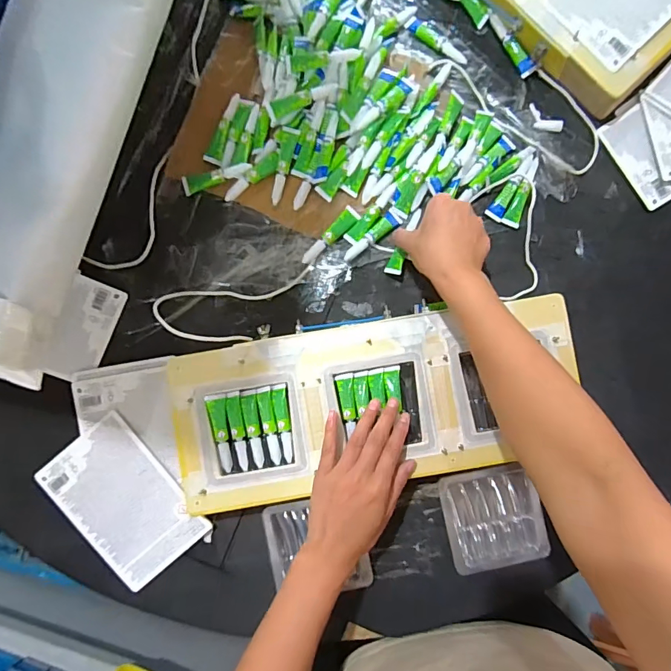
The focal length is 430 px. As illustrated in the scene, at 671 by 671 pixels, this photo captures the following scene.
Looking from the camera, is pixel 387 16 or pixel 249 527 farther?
pixel 387 16

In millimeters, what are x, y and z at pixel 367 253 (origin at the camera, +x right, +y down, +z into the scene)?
(41, -88, 508)

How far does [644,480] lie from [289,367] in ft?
1.100

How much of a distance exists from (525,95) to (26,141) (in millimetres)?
498

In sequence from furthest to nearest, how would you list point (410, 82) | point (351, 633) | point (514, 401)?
point (410, 82)
point (351, 633)
point (514, 401)

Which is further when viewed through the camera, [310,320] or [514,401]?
[310,320]

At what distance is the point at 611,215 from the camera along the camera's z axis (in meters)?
0.485

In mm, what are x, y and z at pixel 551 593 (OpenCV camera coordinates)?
(243, 292, 424)

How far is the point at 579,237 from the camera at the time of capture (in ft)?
1.599

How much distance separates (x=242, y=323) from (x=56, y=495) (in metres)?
0.275

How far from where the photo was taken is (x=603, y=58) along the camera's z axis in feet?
1.577

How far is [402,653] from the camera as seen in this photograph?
38.3 cm

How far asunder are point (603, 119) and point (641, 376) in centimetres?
30.4

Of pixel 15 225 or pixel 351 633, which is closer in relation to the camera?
pixel 15 225

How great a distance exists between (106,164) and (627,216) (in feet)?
1.748

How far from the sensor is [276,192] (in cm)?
53.3

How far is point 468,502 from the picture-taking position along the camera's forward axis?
43.3 centimetres

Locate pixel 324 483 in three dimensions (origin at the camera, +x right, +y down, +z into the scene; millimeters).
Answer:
(-8, 144, 406)

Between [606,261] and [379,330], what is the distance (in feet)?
0.908

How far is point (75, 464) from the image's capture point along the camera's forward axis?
1.655 feet

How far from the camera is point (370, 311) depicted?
508mm

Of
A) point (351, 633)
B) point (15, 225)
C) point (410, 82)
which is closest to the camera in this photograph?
point (15, 225)

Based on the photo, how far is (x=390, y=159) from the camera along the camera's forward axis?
51.3 centimetres
